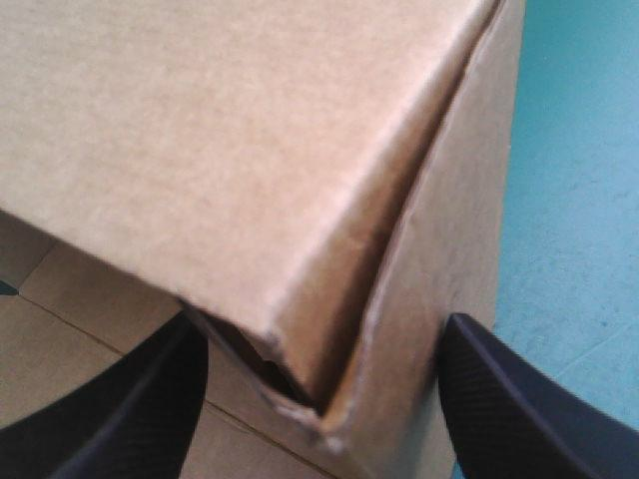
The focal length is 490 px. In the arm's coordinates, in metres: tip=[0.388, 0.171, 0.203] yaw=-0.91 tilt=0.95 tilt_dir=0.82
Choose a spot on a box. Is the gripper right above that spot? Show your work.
Box: at (287, 164)
Spot straight below the gripper: (323, 345)
Gap right in the image ≈ 0.006 m (measured parallel to the ground, though from here the point appears left of the landing spot)
Gap up in the image ≈ 0.005 m
Image right, in the arm's axes = (cos(yaw), sin(yaw)) = (cos(-0.91), sin(-0.91)) = (0.614, -0.790)
Image up, in the arm's axes = (-sin(yaw), cos(yaw)) = (0.790, 0.614)
Move = gap right * image right + gap up * image up = 0.006 * (0.614, -0.790) + 0.005 * (0.790, 0.614) = (0.008, -0.002) m
Goal = tip + move = (0.388, 0.171) + (0.008, -0.002) = (0.396, 0.169) m
Length of the move = sqrt(0.008^2 + (-0.002)^2) = 0.008 m
Lined up (within 0.02 m)? 0.008 < 0.02, so yes
